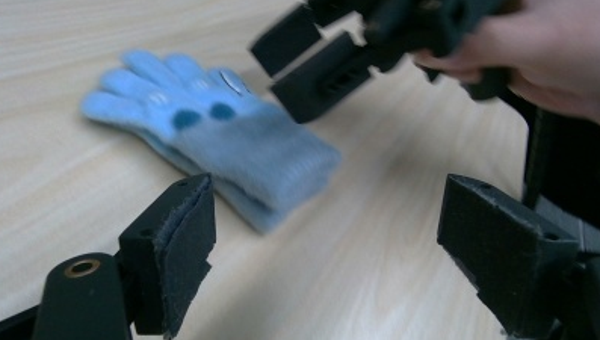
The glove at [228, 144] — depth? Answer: 16.0 cm
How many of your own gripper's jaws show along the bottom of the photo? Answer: Two of your gripper's jaws show, one on the left and one on the right.
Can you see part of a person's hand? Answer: Yes, at the upper right.
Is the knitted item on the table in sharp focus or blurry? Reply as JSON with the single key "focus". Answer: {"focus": "blurry"}
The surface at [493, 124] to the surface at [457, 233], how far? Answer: 30.7 cm
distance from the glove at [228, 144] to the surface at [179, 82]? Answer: 6.4 cm
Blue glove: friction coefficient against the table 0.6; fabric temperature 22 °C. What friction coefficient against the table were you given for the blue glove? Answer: The blue glove's friction coefficient against the table is given as 0.6.
